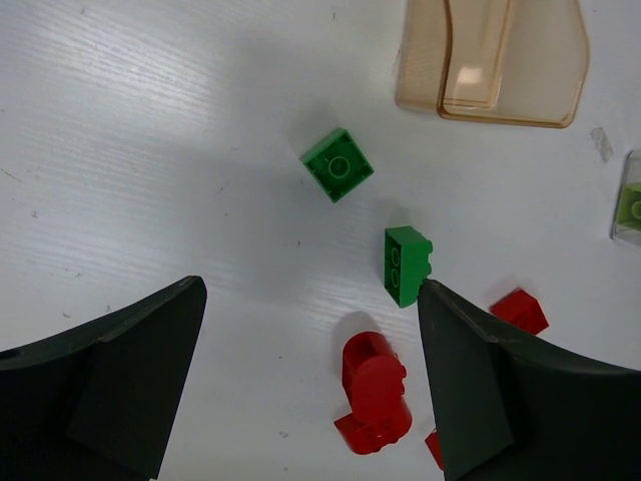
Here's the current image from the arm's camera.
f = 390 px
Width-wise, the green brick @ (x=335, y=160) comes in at 0.031 metres.
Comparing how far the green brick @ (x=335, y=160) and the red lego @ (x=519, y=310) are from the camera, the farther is the red lego.
